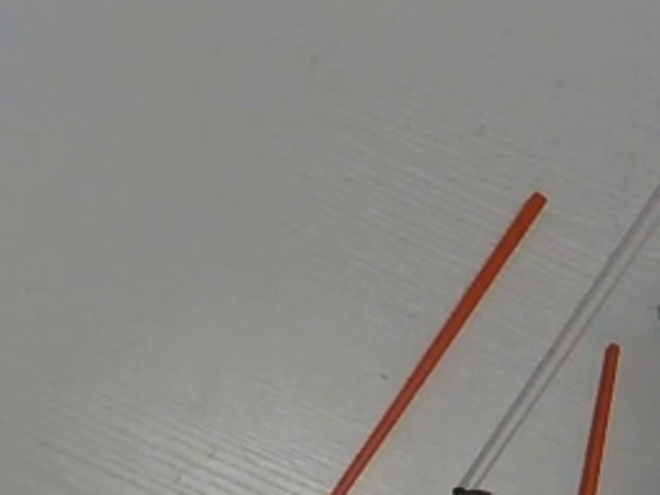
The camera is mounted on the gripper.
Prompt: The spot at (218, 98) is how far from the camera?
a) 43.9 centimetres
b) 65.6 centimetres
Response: a

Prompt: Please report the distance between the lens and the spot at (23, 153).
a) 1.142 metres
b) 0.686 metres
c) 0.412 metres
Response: c

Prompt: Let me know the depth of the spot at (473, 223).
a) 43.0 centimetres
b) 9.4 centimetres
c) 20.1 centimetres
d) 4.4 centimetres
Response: a

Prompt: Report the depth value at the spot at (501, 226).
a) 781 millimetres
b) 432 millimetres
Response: b

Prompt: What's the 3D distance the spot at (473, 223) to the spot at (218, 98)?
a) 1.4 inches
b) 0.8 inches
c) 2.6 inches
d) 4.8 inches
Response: d

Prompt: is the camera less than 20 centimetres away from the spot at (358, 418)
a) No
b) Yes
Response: a

